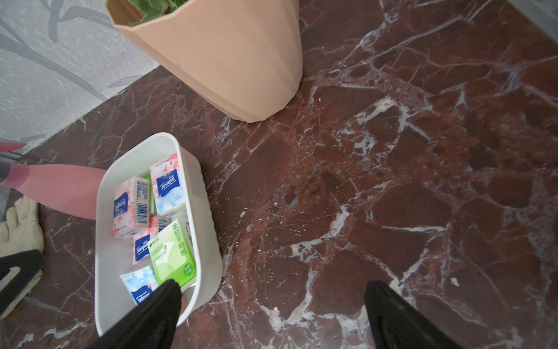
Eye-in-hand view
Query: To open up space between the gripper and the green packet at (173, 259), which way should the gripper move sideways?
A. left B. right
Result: B. right
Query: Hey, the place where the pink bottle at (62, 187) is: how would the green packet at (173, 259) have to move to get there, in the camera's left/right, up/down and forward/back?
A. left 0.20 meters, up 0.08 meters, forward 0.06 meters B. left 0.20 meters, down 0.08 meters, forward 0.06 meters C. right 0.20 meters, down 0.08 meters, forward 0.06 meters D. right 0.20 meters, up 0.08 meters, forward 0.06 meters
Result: A. left 0.20 meters, up 0.08 meters, forward 0.06 meters
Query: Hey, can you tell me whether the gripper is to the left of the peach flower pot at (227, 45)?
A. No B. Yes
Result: A. No
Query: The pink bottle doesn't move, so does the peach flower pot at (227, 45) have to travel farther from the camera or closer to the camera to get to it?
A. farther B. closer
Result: A. farther
